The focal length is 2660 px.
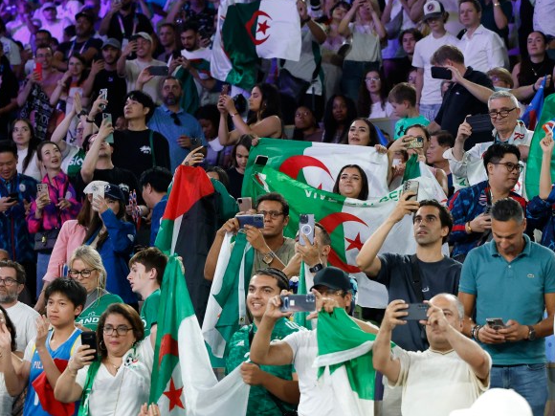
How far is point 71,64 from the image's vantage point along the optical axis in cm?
2980

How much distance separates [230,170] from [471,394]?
10548 mm

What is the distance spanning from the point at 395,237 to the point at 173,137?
634cm

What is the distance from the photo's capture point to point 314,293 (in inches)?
581

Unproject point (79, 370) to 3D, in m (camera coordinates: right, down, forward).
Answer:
(-1.27, 1.05, 17.19)

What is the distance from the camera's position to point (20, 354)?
748 inches

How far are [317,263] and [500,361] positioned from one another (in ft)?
5.16

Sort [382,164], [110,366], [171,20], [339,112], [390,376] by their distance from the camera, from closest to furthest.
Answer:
[390,376]
[110,366]
[382,164]
[339,112]
[171,20]

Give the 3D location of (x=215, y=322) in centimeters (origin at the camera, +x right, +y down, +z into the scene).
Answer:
(-42, 78, 1819)

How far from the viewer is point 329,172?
69.7 feet

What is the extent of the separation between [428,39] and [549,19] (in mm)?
1252

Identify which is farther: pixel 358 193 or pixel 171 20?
pixel 171 20

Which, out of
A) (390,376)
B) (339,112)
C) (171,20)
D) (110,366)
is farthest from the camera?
(171,20)

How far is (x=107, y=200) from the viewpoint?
2107cm

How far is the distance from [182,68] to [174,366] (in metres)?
12.6

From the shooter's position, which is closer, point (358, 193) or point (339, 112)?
point (358, 193)

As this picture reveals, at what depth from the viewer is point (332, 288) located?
577 inches

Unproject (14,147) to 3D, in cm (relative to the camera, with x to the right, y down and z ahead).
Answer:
(-245, -56, 2488)

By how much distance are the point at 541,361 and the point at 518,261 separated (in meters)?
0.64

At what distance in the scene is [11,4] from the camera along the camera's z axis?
39257 mm

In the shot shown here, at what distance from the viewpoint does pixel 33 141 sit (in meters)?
26.4

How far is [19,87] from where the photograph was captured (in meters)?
32.0

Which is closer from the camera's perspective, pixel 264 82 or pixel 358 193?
pixel 358 193
